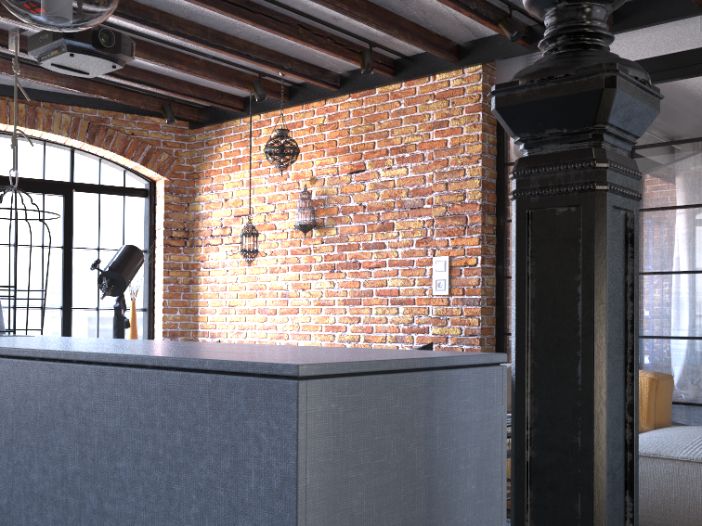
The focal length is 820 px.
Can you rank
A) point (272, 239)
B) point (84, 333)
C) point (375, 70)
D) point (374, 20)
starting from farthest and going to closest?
point (84, 333) → point (272, 239) → point (375, 70) → point (374, 20)

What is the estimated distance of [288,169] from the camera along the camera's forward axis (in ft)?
21.4

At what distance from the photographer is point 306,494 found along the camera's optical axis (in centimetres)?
117

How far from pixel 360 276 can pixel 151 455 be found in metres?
4.65

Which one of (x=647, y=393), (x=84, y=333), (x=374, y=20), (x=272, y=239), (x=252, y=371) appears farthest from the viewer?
(x=84, y=333)

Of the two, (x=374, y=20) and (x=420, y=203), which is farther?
(x=420, y=203)

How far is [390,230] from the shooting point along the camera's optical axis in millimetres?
5860

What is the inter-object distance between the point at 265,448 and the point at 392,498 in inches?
10.1

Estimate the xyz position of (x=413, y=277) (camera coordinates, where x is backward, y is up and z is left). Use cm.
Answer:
(-571, -10, -43)

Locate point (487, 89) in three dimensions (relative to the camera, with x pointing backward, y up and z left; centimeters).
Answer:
(-550, 114, -89)

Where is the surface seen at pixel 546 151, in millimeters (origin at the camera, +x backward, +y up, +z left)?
(-1270, 168, -296)

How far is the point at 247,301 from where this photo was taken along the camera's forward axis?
6755 mm

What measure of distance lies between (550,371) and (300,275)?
520 cm

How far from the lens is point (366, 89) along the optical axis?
6.03 meters

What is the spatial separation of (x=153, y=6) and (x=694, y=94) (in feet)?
10.3

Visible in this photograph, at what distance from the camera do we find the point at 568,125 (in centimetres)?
123

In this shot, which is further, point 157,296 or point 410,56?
point 157,296

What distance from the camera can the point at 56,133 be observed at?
21.9ft

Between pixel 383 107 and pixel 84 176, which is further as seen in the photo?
pixel 84 176

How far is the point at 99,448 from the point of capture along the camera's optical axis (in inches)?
57.9

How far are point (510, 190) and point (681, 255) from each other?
119 centimetres

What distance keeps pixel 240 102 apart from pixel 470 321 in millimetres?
2777

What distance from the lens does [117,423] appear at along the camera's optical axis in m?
1.44
